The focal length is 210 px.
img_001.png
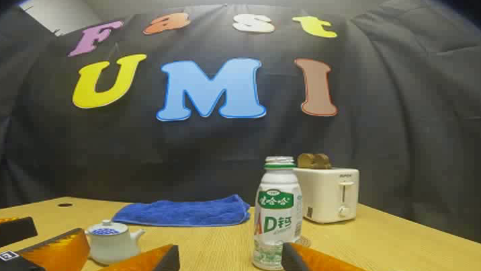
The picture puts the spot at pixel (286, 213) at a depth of 22.5 cm.
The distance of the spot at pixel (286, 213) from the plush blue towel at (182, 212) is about 30.7 cm.
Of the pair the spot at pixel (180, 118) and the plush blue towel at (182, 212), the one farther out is the spot at pixel (180, 118).
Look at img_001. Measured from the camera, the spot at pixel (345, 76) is 71.2 cm away.
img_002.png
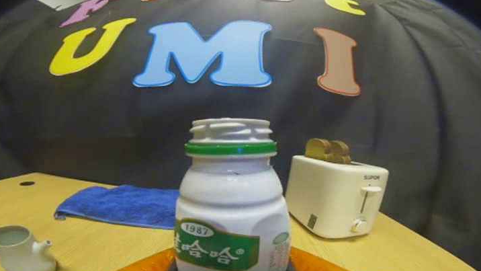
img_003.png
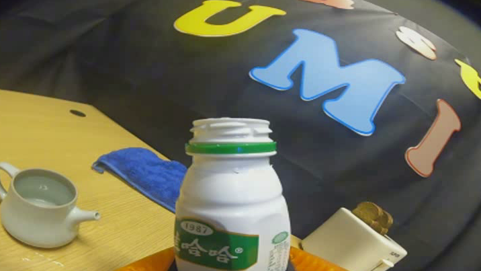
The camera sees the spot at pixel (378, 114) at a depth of 45.3 cm.
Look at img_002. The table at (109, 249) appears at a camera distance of 18.3 cm.
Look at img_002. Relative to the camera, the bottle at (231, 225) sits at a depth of 7.3 cm.
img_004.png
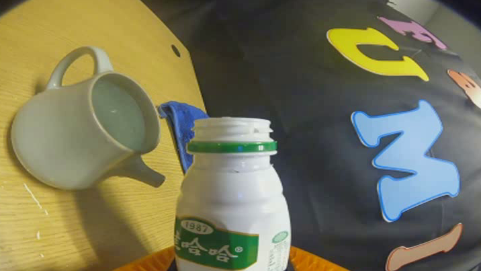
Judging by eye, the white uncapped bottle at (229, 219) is 7.5 cm from the camera.
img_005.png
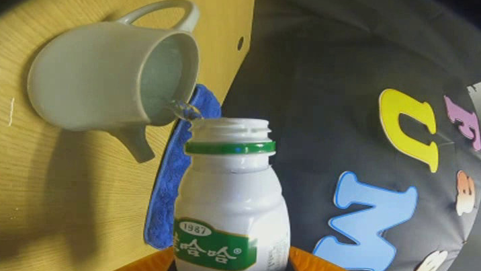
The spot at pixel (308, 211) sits 45.7 cm from the camera.
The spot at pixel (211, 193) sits 8.0 cm from the camera.
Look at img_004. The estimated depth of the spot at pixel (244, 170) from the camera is 8.5 cm.
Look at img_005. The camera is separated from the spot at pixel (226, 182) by 8.1 cm.
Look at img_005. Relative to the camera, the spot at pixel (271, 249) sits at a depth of 8.1 cm.
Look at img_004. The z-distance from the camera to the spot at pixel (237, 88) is 54.6 cm.
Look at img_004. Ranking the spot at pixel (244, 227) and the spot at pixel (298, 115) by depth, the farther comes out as the spot at pixel (298, 115).
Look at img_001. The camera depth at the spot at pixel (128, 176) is 60.8 cm.
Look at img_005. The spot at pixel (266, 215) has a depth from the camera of 8.1 cm.
